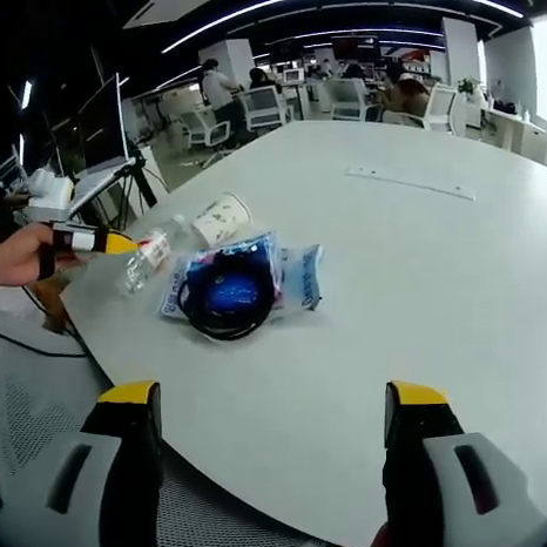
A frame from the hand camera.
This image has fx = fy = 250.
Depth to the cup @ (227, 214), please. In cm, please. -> It's about 36.9 cm away.
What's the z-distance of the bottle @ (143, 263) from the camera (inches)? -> Roughly 14.1 in from the viewpoint.
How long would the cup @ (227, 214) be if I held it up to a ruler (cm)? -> It measures roughly 8.4 cm.
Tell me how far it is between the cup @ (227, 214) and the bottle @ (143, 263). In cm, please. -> About 15.3 cm apart.
